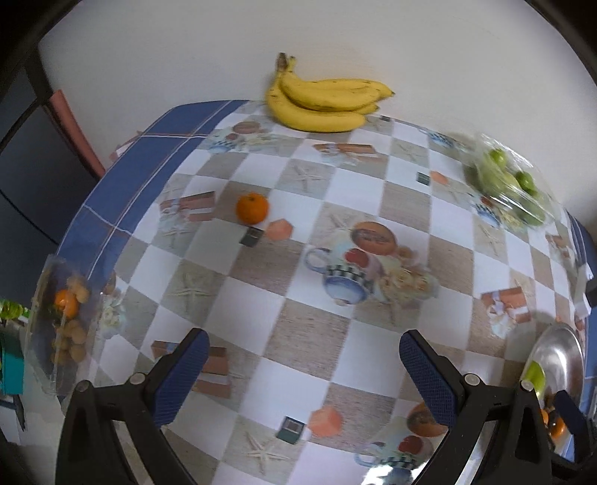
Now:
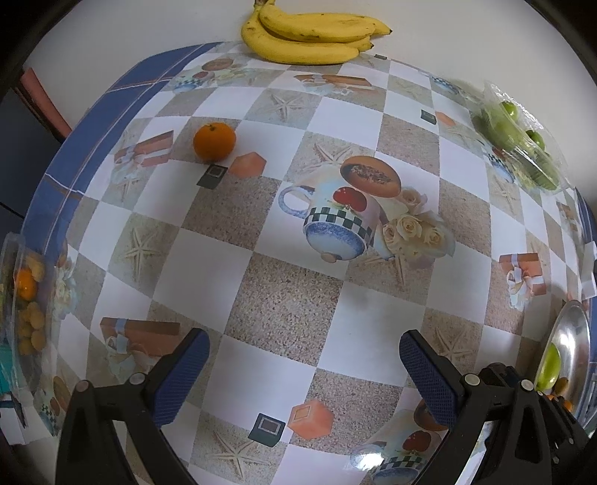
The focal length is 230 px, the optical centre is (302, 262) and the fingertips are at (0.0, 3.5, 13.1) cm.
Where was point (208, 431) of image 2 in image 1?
[241, 431]
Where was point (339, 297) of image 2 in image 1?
[348, 331]
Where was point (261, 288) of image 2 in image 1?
[291, 323]
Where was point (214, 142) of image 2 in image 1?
[253, 211]
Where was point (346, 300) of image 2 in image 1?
[353, 333]
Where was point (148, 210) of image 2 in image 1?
[198, 259]
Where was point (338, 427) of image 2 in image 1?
[346, 428]
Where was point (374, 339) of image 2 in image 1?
[374, 361]
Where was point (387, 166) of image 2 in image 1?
[386, 229]
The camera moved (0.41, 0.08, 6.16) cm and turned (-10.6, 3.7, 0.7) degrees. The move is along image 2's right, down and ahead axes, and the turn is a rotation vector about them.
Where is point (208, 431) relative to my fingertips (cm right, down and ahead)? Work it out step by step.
Same point in image 1: (241, 431)
Lens distortion: large, but it mostly cancels out here
Without the rotation = (241, 431) rotated by (10.6, -3.7, -0.7) degrees = (234, 376)
Parallax in y = 376 - 431 = -55 px
Pixels from centre = 376 - 262 = 114 px
Depth = (focal length * move down - pixels from centre * move ahead) / parallax = (230 * 0.08 - 114 * 6.16) / (-55) = (18.4 - 702.24) / (-55) = -683.84 / (-55) = 12.4 cm
Right of the camera ≈ -6.9 cm
Down from the camera ≈ 12.4 cm
From the fingertips = (right, down, depth) - fingertips = (-6.9, 12.4, 12.4) - (0.0, 3.5, 13.1) = (-6.9, 8.9, -0.7) cm
Between the fingers? no
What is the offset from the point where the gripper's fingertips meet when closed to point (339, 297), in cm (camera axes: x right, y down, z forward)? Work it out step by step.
Same point in image 1: (348, 331)
Lens distortion: too large to triangulate
Depth by eye ≈ 15.3 cm
Right of the camera = (x - centre x) * depth / focal length = (339 - 302) * 15.3 / 230 = 2.5 cm
Down from the camera = (y - centre y) * depth / focal length = (297 - 262) * 15.3 / 230 = 2.3 cm
From the fingertips = (right, down, depth) - fingertips = (2.5, 2.3, 15.3) - (0.0, 3.5, 13.1) = (2.5, -1.2, 2.2) cm
Between the fingers? no
